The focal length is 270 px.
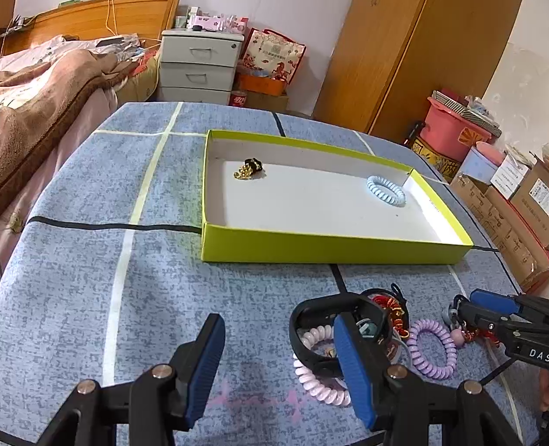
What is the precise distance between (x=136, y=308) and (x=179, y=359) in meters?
0.078

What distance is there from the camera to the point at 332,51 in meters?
1.533

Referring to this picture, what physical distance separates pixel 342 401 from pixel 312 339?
43 mm

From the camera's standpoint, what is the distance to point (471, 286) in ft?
0.776

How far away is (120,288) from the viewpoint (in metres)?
0.143

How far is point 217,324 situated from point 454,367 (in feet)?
0.591

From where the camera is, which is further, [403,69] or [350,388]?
[403,69]

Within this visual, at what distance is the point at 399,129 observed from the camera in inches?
43.28

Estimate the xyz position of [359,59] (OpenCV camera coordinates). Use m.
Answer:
(0.441, -0.881, 1.182)

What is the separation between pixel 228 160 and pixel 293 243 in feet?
0.477

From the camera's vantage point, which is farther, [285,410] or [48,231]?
[48,231]

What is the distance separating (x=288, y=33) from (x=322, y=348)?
1835mm

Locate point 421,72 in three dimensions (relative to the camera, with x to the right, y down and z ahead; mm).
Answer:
(628, -673, 902)

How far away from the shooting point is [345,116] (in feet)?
4.349

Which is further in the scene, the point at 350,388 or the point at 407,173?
the point at 407,173

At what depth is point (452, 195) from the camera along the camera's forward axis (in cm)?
40.5

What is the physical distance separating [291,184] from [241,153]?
65mm

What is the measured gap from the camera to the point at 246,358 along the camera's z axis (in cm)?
13.7

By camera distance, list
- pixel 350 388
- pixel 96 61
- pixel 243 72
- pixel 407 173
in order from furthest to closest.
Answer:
pixel 243 72
pixel 96 61
pixel 407 173
pixel 350 388

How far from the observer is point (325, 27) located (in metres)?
1.408

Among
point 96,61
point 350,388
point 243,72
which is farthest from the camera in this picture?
point 243,72

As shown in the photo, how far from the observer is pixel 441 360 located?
0.160 m

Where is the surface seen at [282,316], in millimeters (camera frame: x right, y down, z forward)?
(5, 59, 163)
